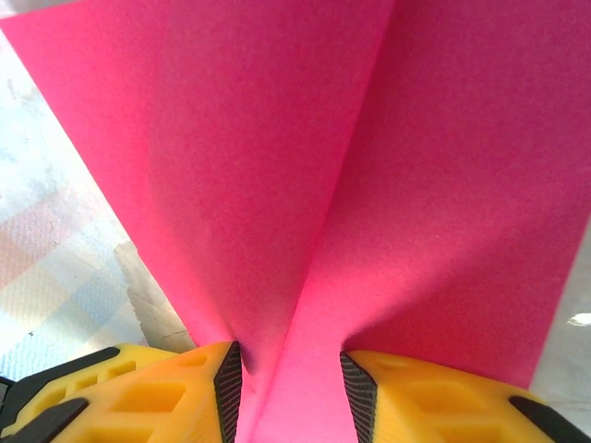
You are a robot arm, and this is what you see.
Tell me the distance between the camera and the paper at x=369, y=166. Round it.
5 cm.
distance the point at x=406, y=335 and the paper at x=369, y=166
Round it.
4 cm.
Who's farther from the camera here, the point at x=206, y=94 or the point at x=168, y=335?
The point at x=168, y=335.
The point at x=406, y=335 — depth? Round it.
7 cm.
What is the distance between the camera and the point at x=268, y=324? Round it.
9 cm.
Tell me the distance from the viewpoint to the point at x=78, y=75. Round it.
7 cm.
